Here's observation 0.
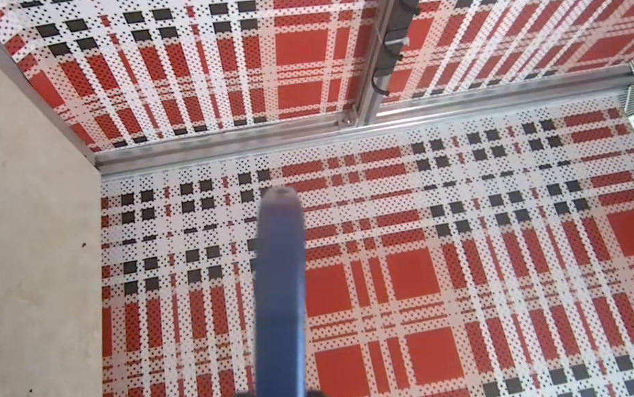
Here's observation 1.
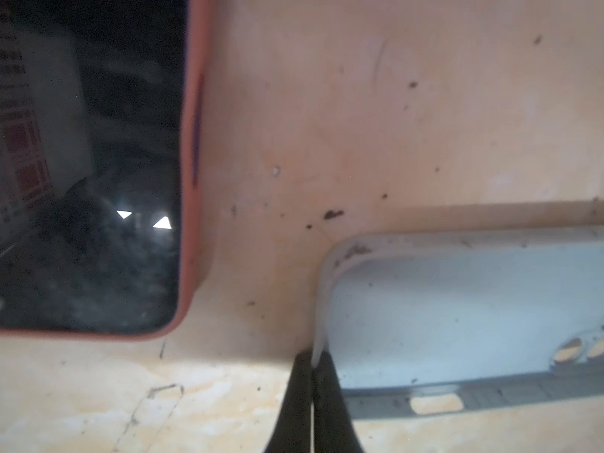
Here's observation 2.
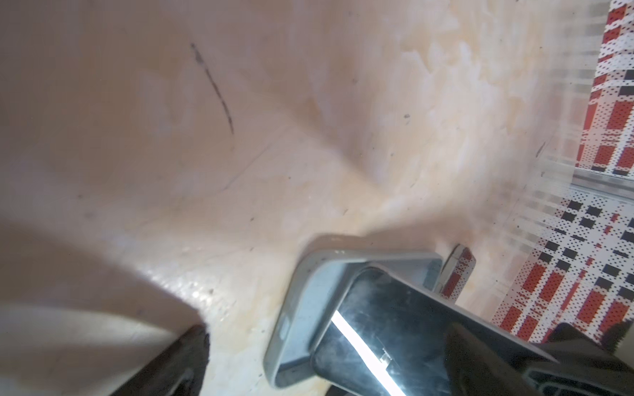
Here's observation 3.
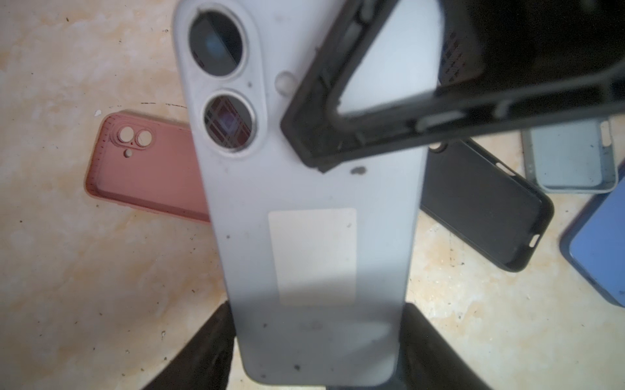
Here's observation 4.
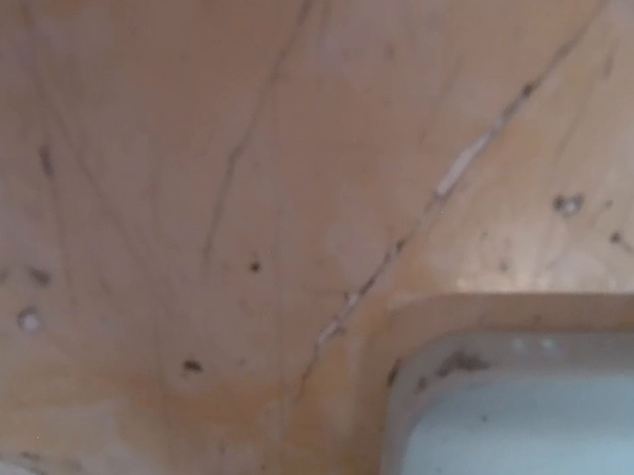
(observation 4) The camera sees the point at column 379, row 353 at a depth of 0.069 m.
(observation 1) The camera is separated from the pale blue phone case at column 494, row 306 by 0.090 m.
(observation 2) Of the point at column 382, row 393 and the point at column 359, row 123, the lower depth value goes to the point at column 359, row 123.
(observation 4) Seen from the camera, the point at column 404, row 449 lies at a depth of 0.075 m.
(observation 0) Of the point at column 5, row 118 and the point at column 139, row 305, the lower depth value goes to the point at column 5, row 118.
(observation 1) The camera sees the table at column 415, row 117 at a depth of 0.060 m.
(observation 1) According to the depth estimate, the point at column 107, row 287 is 0.063 m from the camera.
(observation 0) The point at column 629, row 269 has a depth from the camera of 0.791 m.
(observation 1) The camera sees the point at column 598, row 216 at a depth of 0.081 m.
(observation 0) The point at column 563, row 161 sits 0.842 m from the camera.
